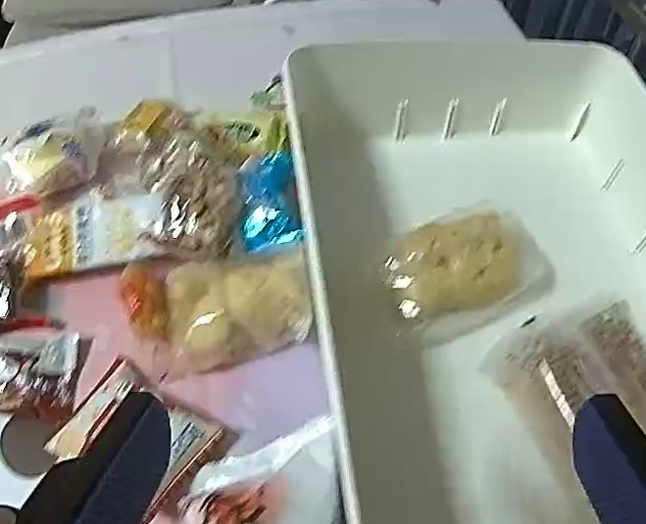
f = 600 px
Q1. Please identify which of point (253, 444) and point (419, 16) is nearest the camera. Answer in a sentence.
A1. Point (253, 444) and point (419, 16) differ in depth, and the closer of them is point (253, 444).

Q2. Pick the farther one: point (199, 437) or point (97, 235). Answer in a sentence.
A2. Of point (199, 437) and point (97, 235), the one sitting further away is point (97, 235).

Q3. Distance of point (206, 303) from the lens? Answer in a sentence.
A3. The depth of point (206, 303) is 332 mm.

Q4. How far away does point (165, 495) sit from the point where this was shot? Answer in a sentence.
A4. Relative to the camera, point (165, 495) sits at a depth of 291 mm.

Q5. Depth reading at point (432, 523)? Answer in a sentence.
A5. Point (432, 523) is at a depth of 295 mm.

